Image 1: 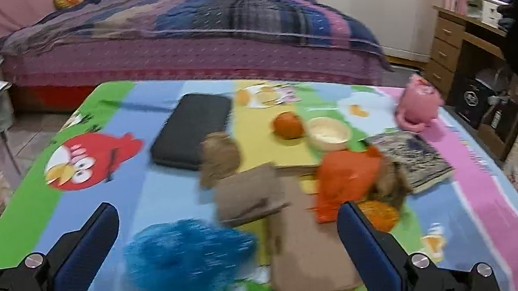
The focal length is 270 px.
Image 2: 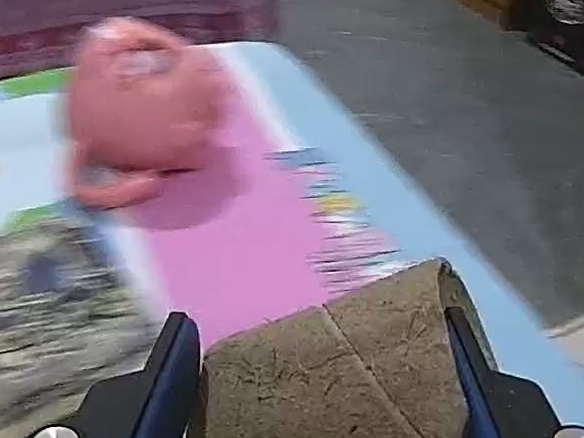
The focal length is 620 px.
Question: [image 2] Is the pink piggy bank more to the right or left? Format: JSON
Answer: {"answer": "left"}

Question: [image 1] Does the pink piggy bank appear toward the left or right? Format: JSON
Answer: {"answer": "right"}

